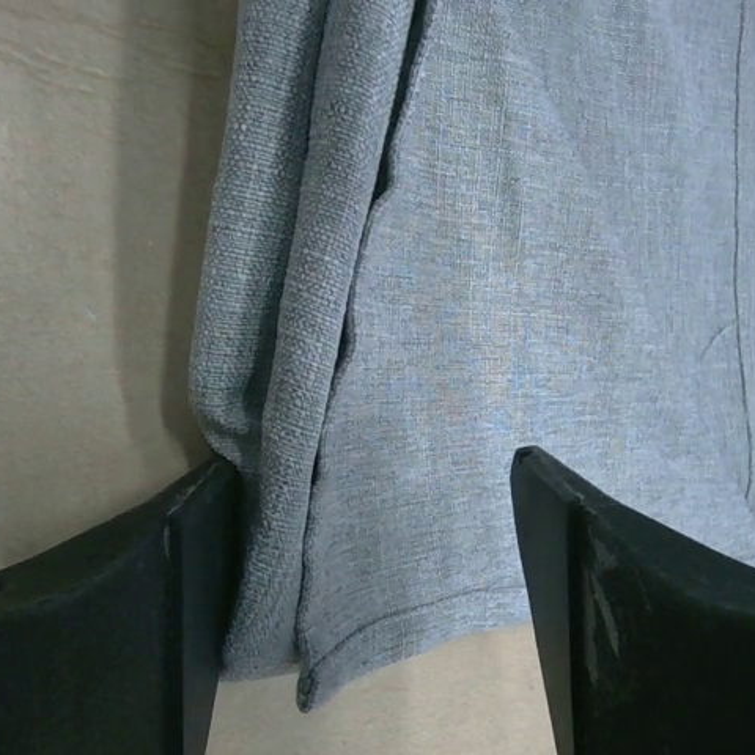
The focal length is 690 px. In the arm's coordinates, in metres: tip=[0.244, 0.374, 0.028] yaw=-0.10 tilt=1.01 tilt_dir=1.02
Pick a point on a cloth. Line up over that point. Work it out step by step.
Cloth: at (486, 271)
Going straight down, the gripper lands at: (352, 453)
Gap right in the image ≈ 0.042 m
Gap up in the image ≈ 0.045 m
Image right, in the arm's axes = (cos(yaw), sin(yaw)) = (cos(-0.10), sin(-0.10)) = (0.995, -0.100)
Image up, in the arm's axes = (-sin(yaw), cos(yaw)) = (0.100, 0.995)
Move = gap right × image right + gap up × image up = 0.042 × (0.995, -0.100) + 0.045 × (0.100, 0.995) = (0.046, 0.041) m
New position = tip + move = (0.244, 0.374) + (0.046, 0.041) = (0.290, 0.415) m
Distance to move = √(0.046² + 0.041²) = 0.062 m
Lined up before the move (within 0.02 m)? 0.062 ≥ 0.02, so no
